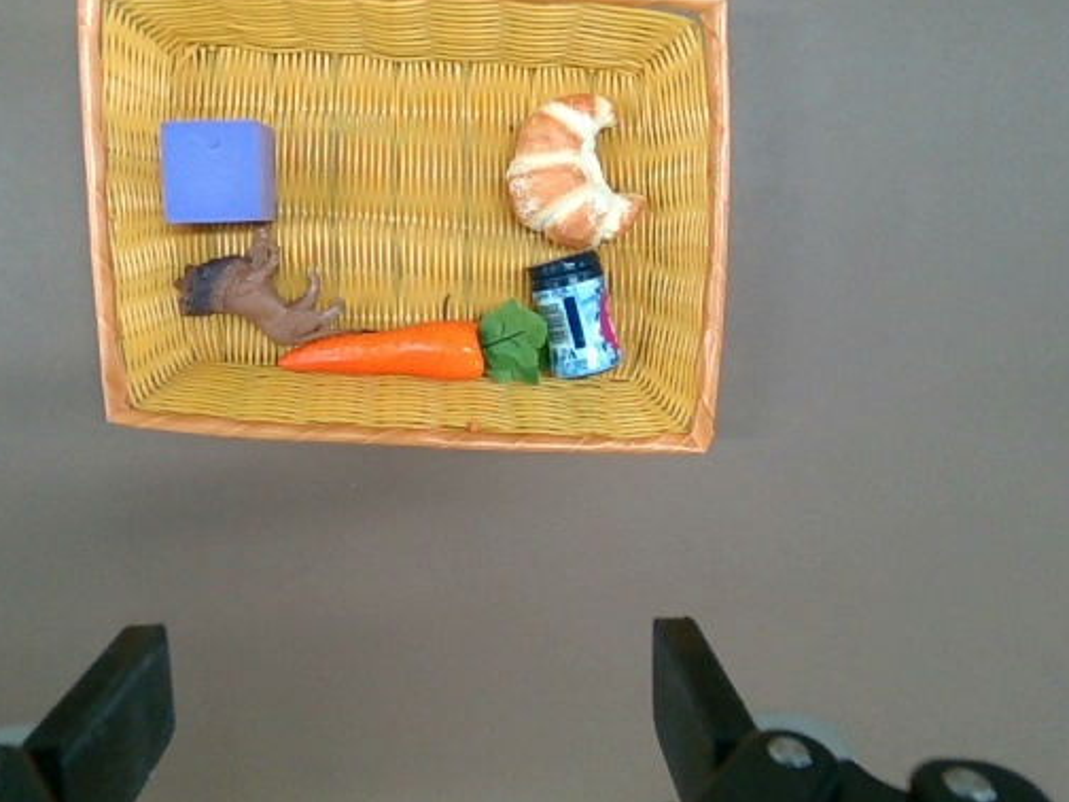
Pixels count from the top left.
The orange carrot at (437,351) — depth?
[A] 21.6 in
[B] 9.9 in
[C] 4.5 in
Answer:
[A]
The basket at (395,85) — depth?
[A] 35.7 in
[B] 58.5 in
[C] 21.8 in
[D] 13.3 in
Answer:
[C]
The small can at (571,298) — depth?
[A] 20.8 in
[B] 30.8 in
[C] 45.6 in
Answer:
[A]
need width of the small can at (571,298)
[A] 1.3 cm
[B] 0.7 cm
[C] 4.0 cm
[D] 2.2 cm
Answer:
[C]
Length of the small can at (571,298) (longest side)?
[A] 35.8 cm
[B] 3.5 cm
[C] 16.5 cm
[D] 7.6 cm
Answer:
[D]
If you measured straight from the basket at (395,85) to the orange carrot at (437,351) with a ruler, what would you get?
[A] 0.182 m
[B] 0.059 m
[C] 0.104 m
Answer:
[A]
